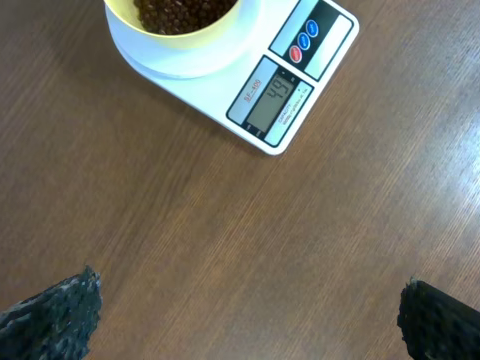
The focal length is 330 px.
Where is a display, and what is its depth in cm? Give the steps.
Pixel: (280, 88)
Edge pixels: (255, 127), (285, 79)
Size in the image = sqrt((285 - 255)^2 + (127 - 79)^2) = 57 px
Actual size: about 5.2 cm
Distance = focal length * actual size / size in the image = 330 * 5.2 / 57 = 30.1 cm
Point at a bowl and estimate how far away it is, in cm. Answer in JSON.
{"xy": [191, 40], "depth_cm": 24.8}
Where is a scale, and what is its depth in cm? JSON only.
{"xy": [251, 79], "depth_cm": 29.4}
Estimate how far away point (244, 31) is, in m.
0.284
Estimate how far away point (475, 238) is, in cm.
29.8
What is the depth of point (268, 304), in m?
0.299
